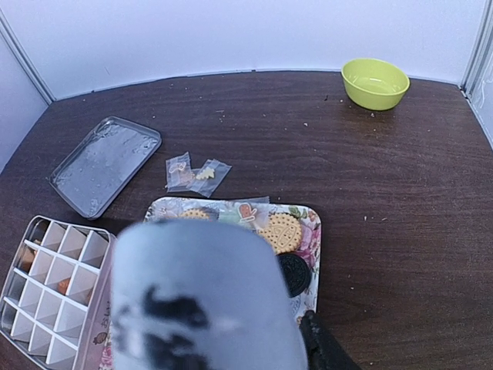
the golden cookie located at (281, 233) offset from fingertips along pointing direction: 6.6 in
sideways offset of the green bowl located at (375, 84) from fingertips: right by 8.5 in
the divided box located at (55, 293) distance from fingertips: 10.7 in
remaining gripper advance to the green bowl: 14.6 in
